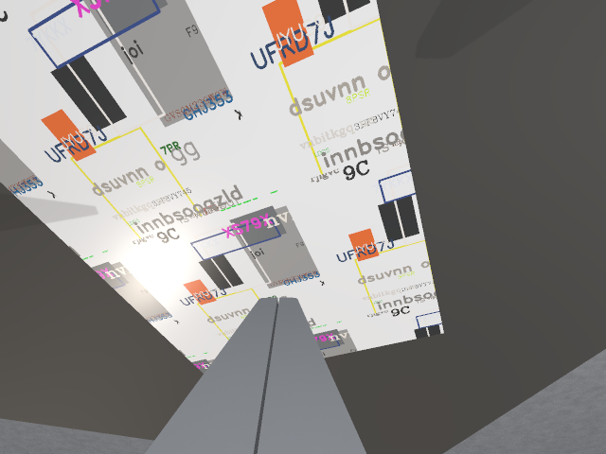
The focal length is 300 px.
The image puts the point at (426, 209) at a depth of 16.8 cm.
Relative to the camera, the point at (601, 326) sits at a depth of 22.3 cm.
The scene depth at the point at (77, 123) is 14.3 cm.
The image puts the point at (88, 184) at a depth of 16.2 cm.
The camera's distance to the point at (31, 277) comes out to 20.3 cm.
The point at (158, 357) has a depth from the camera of 25.5 cm.
